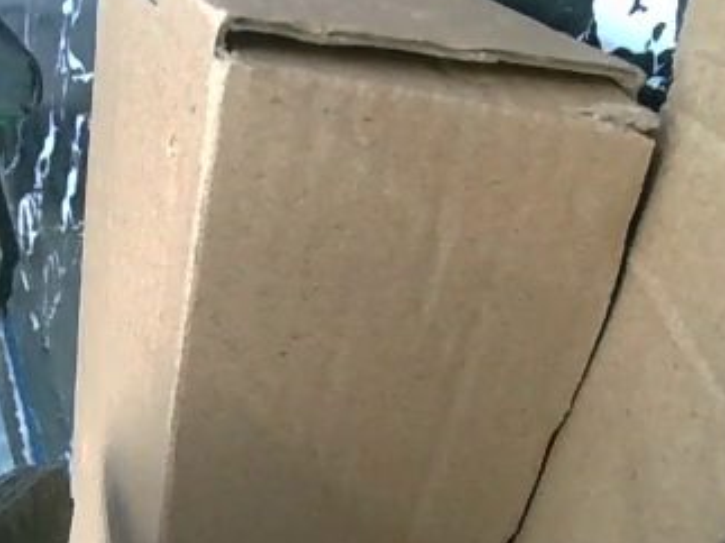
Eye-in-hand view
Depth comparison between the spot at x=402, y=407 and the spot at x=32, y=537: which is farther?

the spot at x=32, y=537

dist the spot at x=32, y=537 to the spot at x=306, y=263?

72 millimeters

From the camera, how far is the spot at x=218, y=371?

90 millimeters

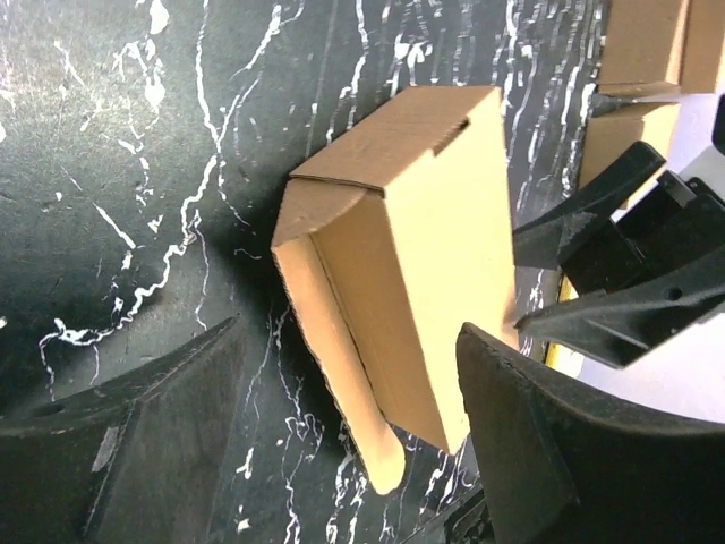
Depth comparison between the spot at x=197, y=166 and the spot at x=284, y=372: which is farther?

the spot at x=284, y=372

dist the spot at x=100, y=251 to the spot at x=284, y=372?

104 millimeters

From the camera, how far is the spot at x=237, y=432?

200 millimeters

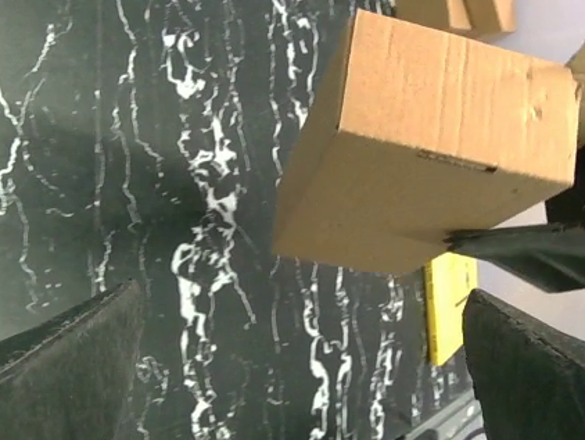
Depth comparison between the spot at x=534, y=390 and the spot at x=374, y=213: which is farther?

the spot at x=374, y=213

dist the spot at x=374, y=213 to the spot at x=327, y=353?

250 millimeters

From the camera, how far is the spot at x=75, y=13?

288 millimeters

